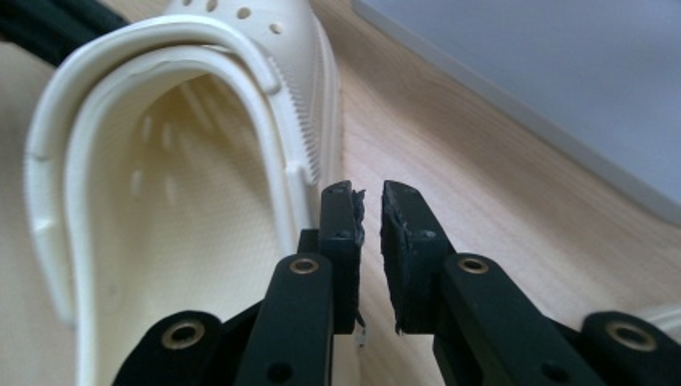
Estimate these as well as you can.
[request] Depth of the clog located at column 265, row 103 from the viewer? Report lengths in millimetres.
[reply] 115 mm.
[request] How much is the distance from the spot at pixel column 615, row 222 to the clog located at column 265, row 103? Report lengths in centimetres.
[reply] 15.2 cm.
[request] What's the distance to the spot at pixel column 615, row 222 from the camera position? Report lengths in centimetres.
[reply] 14.8 cm.
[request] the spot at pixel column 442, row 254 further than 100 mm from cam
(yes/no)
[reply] No.
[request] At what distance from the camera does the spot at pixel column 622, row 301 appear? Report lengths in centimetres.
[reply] 13.5 cm.
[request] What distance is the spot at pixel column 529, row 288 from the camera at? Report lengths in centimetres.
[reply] 14.3 cm.
